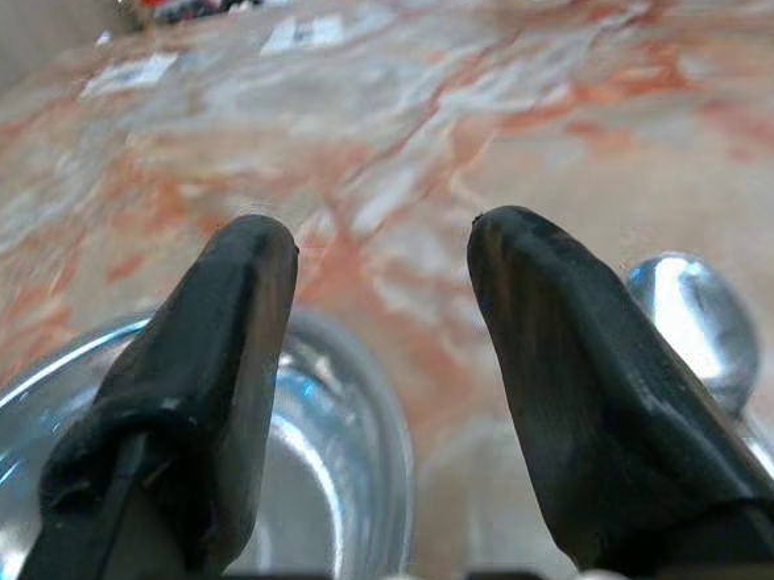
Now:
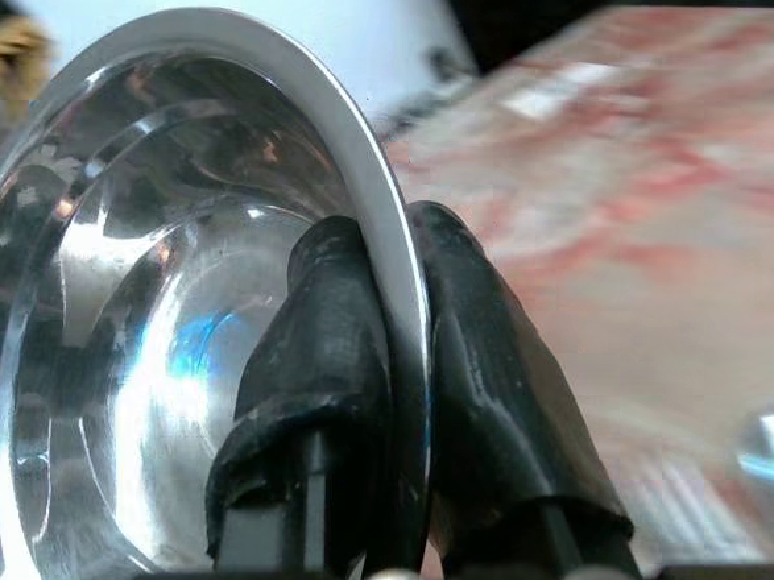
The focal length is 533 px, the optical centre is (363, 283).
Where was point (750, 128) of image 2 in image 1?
[709, 35]
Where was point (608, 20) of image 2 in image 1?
out of view
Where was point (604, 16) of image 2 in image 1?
out of view
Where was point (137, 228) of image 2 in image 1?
out of view
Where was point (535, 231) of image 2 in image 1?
[483, 75]
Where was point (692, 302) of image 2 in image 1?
[597, 160]
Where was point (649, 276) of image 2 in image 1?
[569, 133]
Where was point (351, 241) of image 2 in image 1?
on the gripper
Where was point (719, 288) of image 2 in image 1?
[624, 153]
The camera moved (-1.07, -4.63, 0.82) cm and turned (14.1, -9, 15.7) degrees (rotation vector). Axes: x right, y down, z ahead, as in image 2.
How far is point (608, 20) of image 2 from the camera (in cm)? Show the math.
In image 1: out of view, so can't triangulate
Depth: about 80.1 cm
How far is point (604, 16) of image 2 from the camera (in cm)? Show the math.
In image 1: out of view, so can't triangulate
Depth: about 82.7 cm
